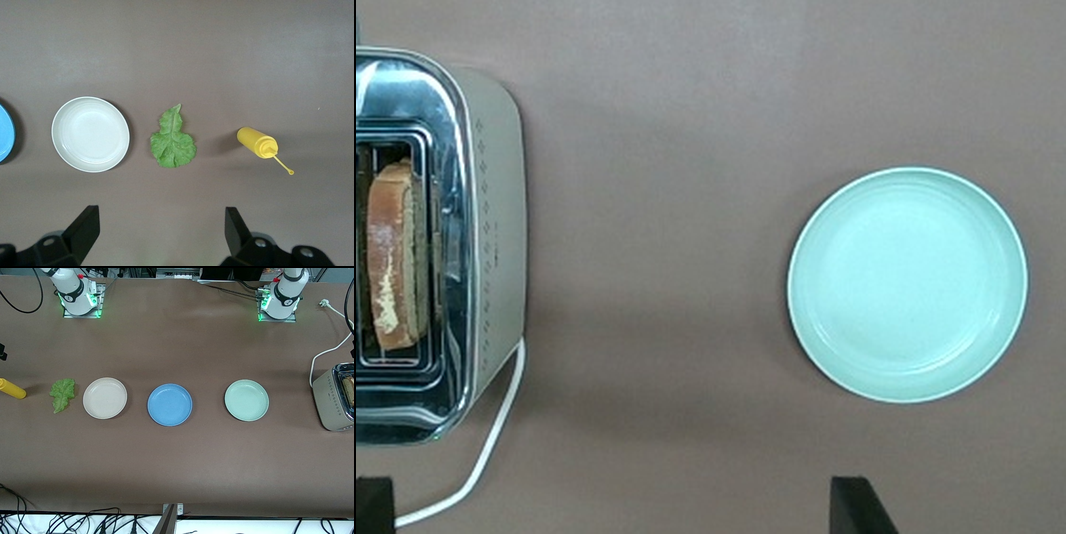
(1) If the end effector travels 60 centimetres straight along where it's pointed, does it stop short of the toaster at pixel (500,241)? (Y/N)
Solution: N
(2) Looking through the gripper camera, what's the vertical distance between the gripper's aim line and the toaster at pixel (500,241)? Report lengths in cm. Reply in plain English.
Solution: You need 0.8 centimetres up.
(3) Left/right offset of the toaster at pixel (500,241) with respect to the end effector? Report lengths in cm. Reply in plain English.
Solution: Close to 10.6 centimetres to the left.
